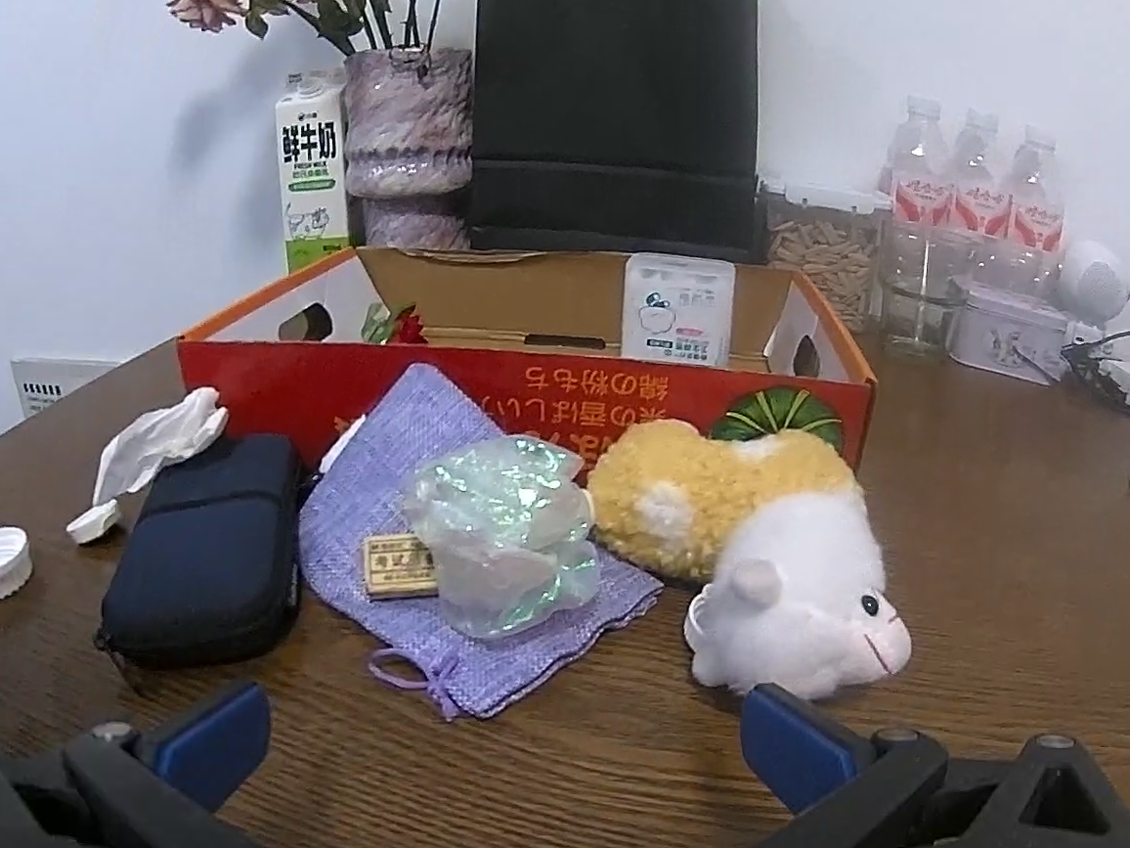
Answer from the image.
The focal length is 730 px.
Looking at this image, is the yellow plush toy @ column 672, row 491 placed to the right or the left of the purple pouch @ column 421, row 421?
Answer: right
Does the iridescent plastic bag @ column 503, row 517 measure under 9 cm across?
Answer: Yes
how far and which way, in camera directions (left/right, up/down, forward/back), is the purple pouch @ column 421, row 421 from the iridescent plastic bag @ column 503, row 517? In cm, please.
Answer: left 3.4; up 4.0; forward 7.7
